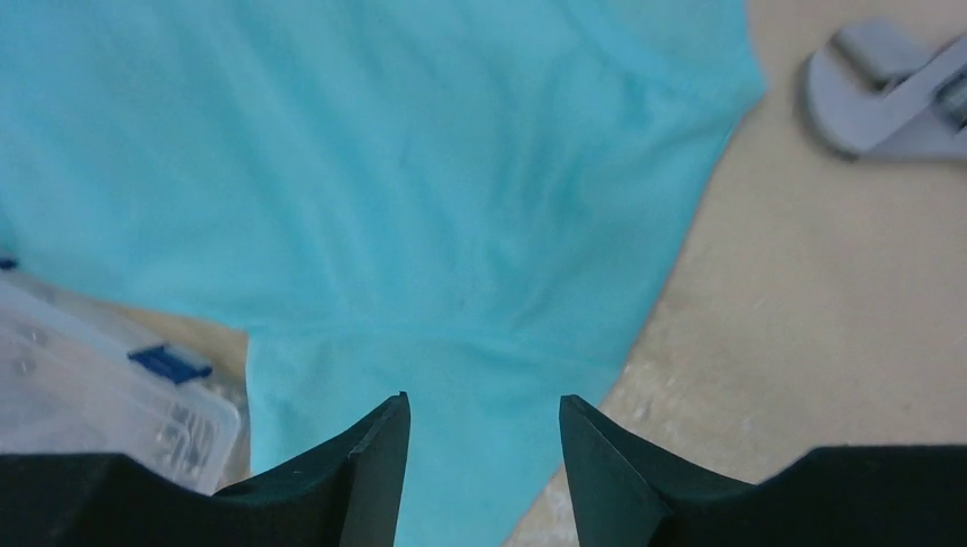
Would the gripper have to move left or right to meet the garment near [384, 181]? left
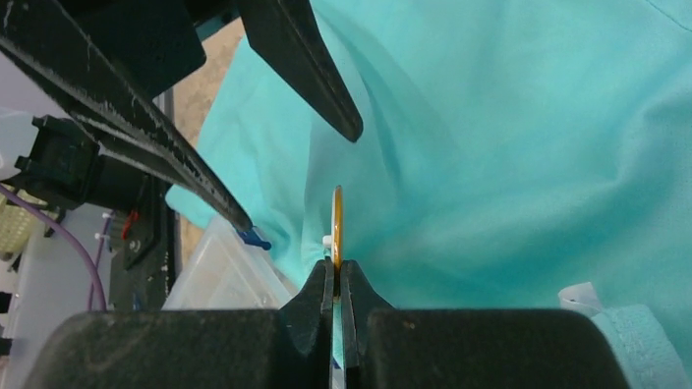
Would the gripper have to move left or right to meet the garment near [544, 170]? right
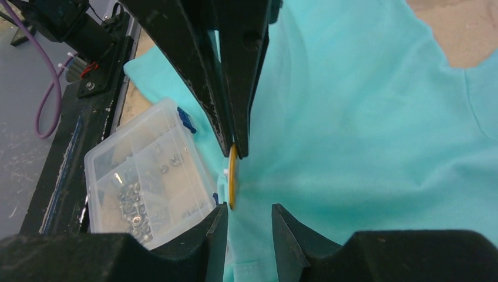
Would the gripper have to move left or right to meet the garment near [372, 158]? right
